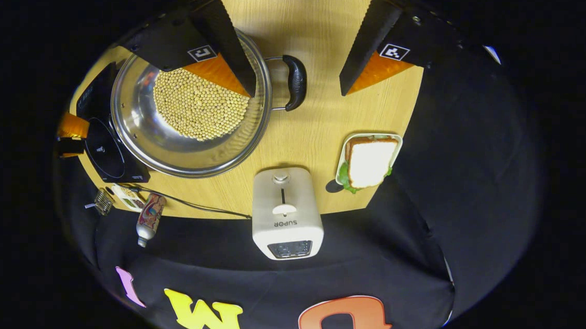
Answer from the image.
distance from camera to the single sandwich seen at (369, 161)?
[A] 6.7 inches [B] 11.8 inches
[B] 11.8 inches

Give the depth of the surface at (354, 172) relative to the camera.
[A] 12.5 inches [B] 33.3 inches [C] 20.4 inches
[A] 12.5 inches

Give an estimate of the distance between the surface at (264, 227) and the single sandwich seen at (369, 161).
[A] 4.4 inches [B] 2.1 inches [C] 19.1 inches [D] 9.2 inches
[D] 9.2 inches

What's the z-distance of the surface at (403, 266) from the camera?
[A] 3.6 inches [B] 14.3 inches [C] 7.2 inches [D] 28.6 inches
[B] 14.3 inches

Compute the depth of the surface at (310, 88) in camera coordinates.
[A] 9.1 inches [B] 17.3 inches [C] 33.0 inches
[A] 9.1 inches

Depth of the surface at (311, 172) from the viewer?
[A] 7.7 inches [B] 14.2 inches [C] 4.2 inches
[B] 14.2 inches

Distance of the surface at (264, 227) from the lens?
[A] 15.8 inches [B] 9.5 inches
[B] 9.5 inches

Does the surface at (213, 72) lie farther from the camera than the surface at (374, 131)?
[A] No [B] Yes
[A] No

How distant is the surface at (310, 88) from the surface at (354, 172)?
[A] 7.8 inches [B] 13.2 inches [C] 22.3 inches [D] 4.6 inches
[A] 7.8 inches

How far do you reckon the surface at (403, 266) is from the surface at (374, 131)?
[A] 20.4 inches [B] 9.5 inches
[A] 20.4 inches

